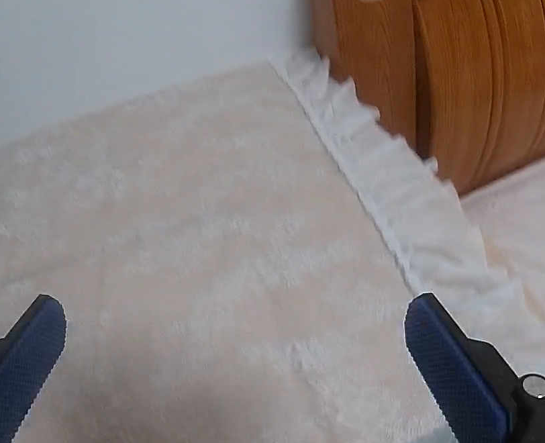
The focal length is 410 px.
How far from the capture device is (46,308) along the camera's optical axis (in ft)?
0.323

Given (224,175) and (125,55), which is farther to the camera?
(125,55)

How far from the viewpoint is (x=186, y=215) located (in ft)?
1.495

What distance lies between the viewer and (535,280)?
26.63 inches

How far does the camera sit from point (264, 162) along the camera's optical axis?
1.641ft

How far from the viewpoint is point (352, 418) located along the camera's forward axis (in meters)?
0.296

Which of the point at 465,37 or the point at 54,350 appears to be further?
the point at 465,37

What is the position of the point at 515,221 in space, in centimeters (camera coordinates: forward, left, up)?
(76.6, -51.2, -1.0)

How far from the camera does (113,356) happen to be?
1.142 feet

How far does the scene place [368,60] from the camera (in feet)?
1.888

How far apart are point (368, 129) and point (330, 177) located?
0.321 ft

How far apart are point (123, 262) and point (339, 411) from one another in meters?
0.265

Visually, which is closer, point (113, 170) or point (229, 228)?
point (229, 228)

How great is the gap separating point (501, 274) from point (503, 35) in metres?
0.504

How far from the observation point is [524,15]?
59.8cm

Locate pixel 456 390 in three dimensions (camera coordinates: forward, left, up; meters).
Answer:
(0.083, -0.043, -0.039)

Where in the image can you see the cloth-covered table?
(168, 225)

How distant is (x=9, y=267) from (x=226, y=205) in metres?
0.275
